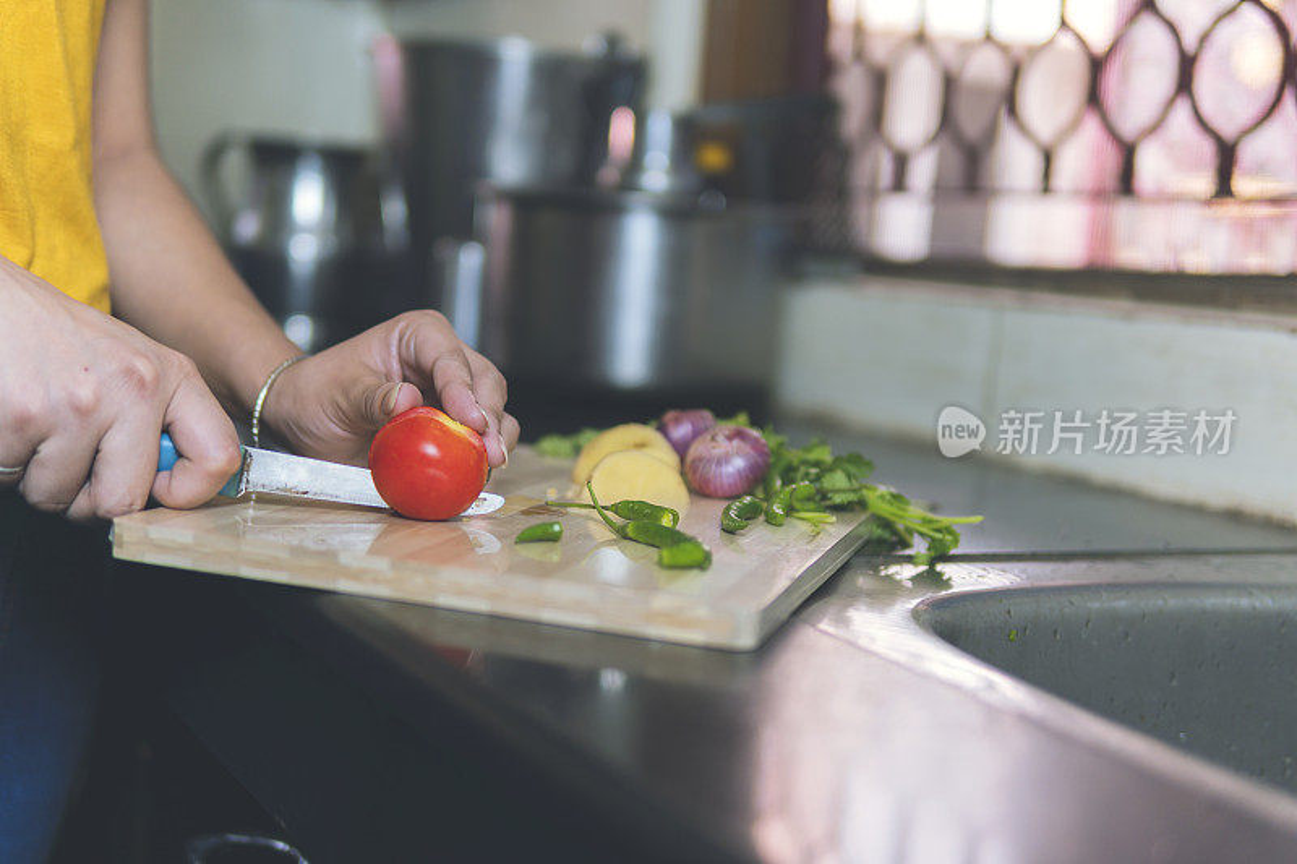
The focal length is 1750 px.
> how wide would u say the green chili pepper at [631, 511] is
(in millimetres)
11 millimetres.
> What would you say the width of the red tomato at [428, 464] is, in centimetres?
6.5 centimetres.
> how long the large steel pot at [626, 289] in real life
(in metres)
0.280 metres.
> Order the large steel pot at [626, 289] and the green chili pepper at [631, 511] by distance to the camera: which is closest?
The green chili pepper.
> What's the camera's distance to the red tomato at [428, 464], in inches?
37.0 inches.
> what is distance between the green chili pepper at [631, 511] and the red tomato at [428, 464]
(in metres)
0.112 metres.
